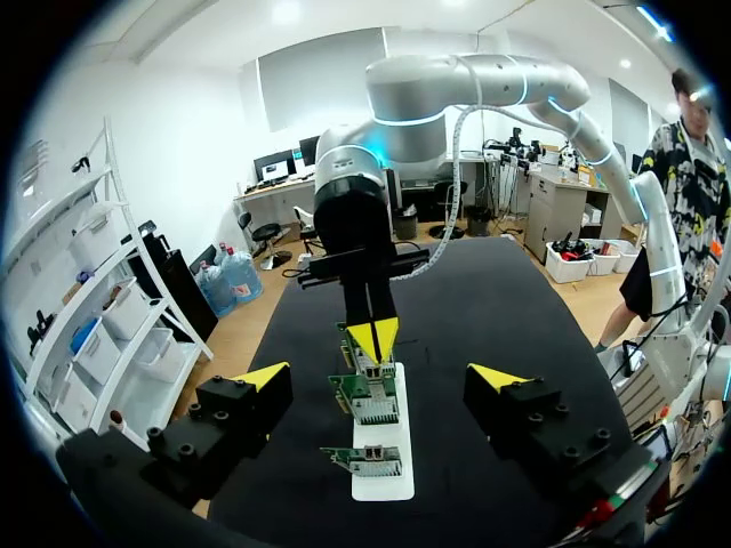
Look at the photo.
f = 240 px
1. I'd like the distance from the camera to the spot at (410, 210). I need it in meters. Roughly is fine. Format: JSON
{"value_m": 2.32}
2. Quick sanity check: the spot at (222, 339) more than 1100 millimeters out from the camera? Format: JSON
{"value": true}
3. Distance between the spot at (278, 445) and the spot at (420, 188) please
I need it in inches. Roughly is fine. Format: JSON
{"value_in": 102}
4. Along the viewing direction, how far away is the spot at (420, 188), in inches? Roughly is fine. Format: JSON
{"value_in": 97}
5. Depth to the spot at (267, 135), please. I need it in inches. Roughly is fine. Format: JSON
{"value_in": 98}
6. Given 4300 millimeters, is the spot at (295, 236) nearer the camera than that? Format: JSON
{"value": true}
